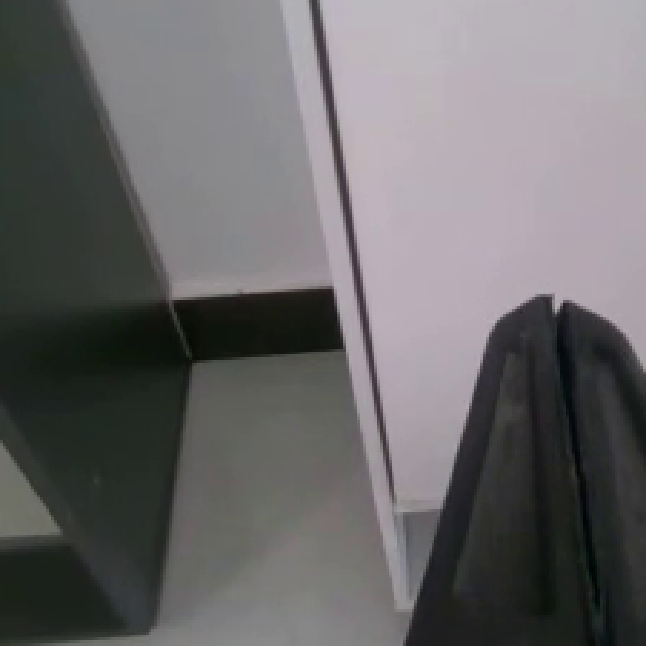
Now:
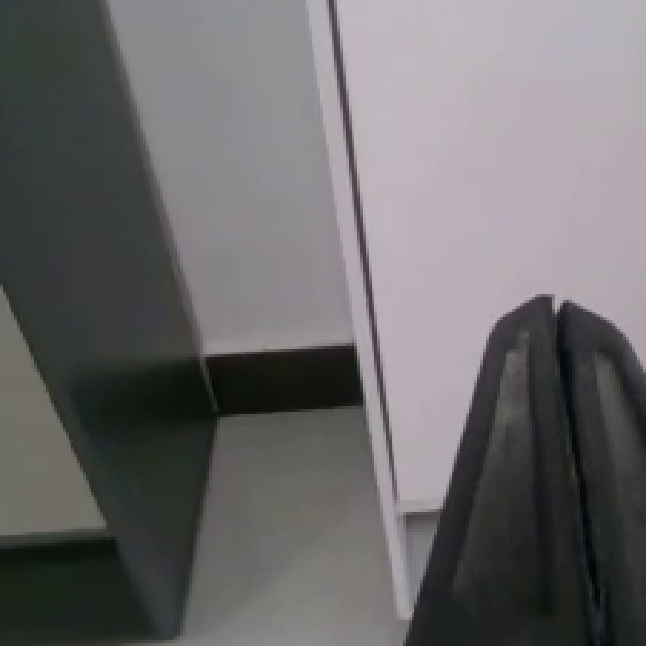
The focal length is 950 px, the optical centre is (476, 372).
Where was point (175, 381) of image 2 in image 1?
[140, 323]
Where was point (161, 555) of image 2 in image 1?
[129, 544]
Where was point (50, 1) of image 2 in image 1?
out of view
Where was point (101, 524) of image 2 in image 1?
[50, 527]
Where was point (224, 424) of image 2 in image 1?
[199, 371]
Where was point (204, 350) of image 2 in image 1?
[172, 293]
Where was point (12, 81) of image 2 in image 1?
out of view
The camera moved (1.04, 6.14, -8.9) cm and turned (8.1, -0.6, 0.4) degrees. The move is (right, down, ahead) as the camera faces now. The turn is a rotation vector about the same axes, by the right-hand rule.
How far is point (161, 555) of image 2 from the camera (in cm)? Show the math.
Same point in image 1: (129, 544)
Lens distortion: small
Corrected for the turn = (129, 544) rotated by (-8.1, 0.6, -0.4) degrees = (129, 689)
Parallax in y = 689 − 555 = 134 px
Pixels from centre = 689 − 372 = 317 px
Depth = (focal length × move down − pixels from centre × move ahead) ÷ parallax = (950 × 6.14 − 317 × (-8.9)) ÷ 134 = (5833 − (-2821.3)) ÷ 134 = 8654.3 ÷ 134 = 64.6 cm
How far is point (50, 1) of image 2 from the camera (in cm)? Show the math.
Same point in image 1: out of view, so can't triangulate
Estimated depth ≈ 53.0 cm
